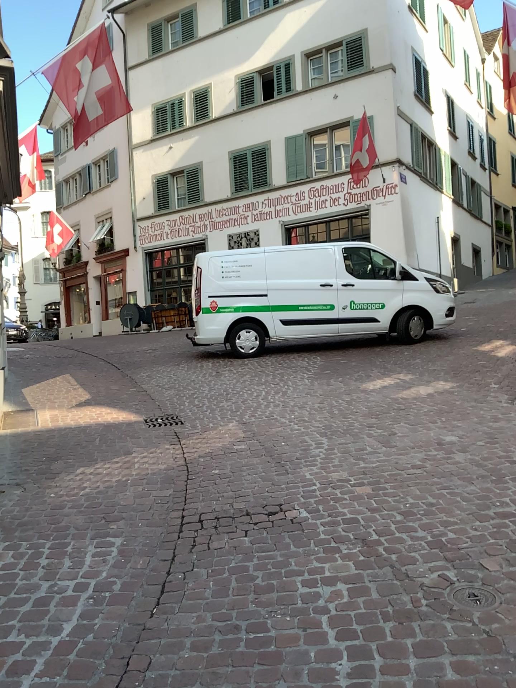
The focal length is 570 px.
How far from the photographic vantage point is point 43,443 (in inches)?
185

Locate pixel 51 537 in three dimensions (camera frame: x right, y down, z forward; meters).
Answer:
(-1.13, 1.06, 3.09)

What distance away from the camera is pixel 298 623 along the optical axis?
7.18ft

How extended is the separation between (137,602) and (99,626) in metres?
0.20

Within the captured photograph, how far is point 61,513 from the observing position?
339 cm

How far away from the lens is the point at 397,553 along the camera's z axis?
2646mm

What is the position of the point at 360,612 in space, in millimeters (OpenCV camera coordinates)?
(393, 1054, 2217)

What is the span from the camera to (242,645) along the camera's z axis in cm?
209

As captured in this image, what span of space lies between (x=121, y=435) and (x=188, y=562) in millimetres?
2376

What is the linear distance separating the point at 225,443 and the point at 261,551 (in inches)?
75.3

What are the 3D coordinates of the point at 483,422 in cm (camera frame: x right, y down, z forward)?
(183, 65, 464)

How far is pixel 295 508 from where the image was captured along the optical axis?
329 cm

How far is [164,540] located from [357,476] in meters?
1.35

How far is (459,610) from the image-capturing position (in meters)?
2.17

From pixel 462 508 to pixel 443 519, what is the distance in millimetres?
178

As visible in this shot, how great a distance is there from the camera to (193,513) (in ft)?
10.9

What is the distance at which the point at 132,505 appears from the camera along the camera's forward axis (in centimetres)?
349
